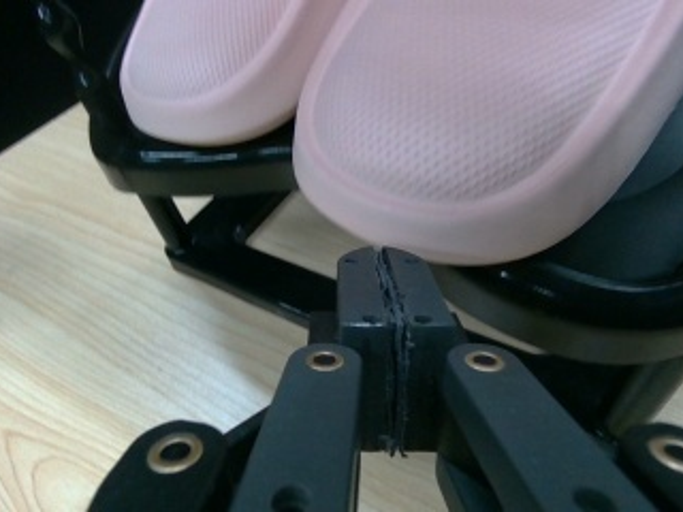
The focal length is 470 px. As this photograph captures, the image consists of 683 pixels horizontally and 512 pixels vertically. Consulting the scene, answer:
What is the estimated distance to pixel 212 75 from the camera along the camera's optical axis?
0.508ft

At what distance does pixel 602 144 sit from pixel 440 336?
6.5 centimetres

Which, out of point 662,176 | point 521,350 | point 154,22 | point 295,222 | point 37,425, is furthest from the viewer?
point 295,222

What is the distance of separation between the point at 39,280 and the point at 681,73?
0.35m

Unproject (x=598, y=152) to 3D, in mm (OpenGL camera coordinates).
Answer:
(60, 24, -108)

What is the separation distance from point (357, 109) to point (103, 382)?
20.5 cm

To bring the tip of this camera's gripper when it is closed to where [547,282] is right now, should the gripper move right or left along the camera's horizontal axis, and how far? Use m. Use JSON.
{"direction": "right", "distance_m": 0.045}

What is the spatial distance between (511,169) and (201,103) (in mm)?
102

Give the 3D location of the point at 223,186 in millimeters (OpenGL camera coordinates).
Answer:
(-47, 28, -184)

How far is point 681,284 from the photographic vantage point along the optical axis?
11.1 centimetres

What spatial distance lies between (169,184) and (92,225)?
0.19 m

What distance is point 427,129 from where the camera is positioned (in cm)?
12.3

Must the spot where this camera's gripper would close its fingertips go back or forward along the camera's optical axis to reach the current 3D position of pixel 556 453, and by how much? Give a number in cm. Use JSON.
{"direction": "back", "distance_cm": 6.0}

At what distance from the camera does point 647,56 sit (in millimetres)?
103

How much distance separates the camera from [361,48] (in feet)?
0.47

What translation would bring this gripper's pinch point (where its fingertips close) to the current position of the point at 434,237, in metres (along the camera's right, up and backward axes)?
(0.015, 0.011, -0.005)

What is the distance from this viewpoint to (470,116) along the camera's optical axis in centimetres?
11.9

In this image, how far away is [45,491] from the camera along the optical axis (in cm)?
21.1

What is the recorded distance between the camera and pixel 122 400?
23.7 cm

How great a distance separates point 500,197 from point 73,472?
0.23m

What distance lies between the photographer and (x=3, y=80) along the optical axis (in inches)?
21.51

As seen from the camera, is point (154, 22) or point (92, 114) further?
point (92, 114)

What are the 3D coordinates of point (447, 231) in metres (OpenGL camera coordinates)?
(0.027, 0.006, -0.119)

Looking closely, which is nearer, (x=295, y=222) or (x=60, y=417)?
(x=60, y=417)

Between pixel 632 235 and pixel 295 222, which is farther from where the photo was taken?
pixel 295 222

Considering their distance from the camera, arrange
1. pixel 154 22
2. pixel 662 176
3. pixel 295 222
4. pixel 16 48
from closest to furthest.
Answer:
pixel 662 176, pixel 154 22, pixel 295 222, pixel 16 48

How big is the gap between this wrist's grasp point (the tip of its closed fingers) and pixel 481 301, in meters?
0.04
